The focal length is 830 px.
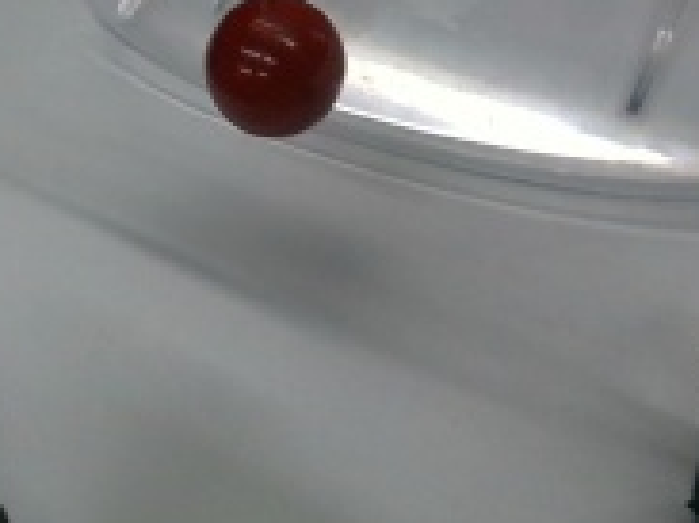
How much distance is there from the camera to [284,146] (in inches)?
5.51

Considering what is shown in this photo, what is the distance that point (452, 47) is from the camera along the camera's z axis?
14.5 centimetres

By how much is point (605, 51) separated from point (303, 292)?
0.207 feet

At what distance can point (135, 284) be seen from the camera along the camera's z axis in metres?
0.130

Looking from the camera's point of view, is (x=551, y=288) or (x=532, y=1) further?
(x=532, y=1)

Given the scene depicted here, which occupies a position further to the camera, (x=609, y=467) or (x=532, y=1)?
(x=532, y=1)

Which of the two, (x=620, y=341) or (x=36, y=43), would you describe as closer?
(x=620, y=341)

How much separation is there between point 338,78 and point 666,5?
6.9cm

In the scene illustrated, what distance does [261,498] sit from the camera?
4.27 inches

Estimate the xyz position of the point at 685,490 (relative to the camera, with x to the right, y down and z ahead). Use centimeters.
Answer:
(4.0, 2.8, 10.2)

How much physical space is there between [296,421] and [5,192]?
7.1cm

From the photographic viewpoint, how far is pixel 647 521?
0.101 m

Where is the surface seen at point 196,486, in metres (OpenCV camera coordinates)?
(-0.021, 0.031, 0.111)

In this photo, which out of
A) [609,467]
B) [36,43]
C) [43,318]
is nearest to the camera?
[609,467]

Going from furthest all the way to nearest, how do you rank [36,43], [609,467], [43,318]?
[36,43] > [43,318] > [609,467]

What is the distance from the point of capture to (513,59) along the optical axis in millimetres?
142

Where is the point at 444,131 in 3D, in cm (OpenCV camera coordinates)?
(1.5, -2.0, 13.6)

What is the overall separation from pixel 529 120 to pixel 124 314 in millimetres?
70

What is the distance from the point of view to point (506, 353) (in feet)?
0.377

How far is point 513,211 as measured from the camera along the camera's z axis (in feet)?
0.415

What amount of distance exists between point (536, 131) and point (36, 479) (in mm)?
92

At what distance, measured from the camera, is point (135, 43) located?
159 mm

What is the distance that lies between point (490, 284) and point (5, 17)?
4.57 inches
